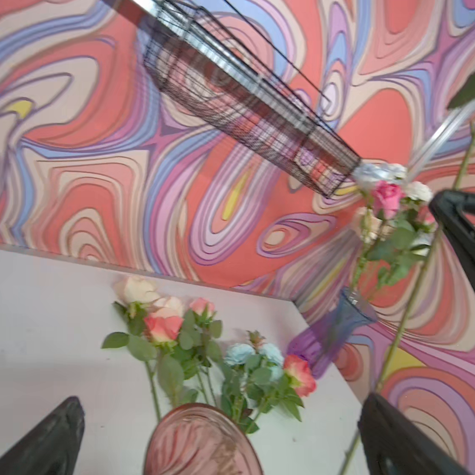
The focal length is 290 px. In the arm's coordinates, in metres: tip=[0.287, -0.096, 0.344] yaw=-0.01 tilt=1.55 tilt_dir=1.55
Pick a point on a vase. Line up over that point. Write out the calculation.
Vase: at (201, 463)
Where the gripper would land: below the image
Gap right in the image ~ 0.077 m
Gap up in the image ~ 0.074 m
Image right, in the arm's axes = (cos(yaw), sin(yaw)) = (cos(-0.01), sin(-0.01)) = (1.000, -0.010)
Image up, in the arm's axes = (-sin(yaw), cos(yaw)) = (0.010, 1.000)
Move = gap right * image right + gap up * image up = 0.077 * (1.000, -0.010) + 0.074 * (0.010, 1.000) = (0.078, 0.073) m
Goal = tip + move = (0.287, -0.096) + (0.078, 0.073) = (0.365, -0.023) m
Distance to move = sqrt(0.078**2 + 0.073**2) = 0.107 m
Lined up already (within 0.02 m)? 0.107 >= 0.02, so no
